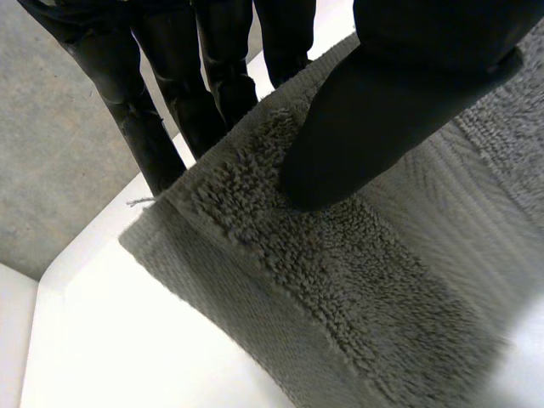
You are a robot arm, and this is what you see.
Question: How far does the camera sit from the spot at (85, 267) (m)? Round it. Reply in plain English.
Answer: 0.50 m from the camera.

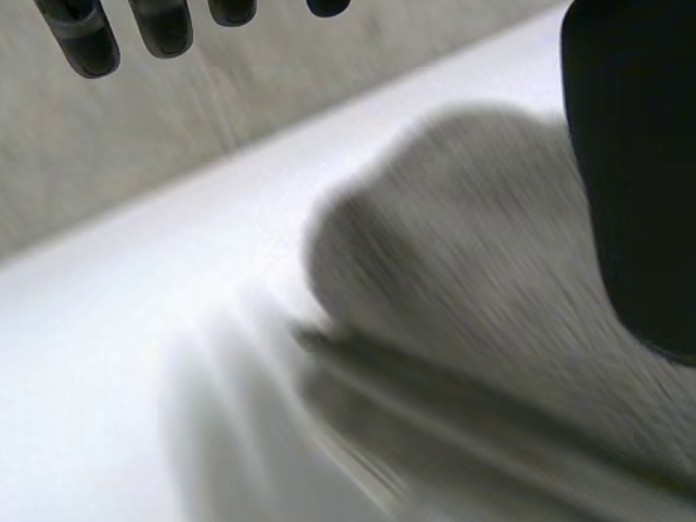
Question: How far does the camera sit from the spot at (55, 45) (m)? Round it. Reply in plain English.
Answer: 0.55 m from the camera.

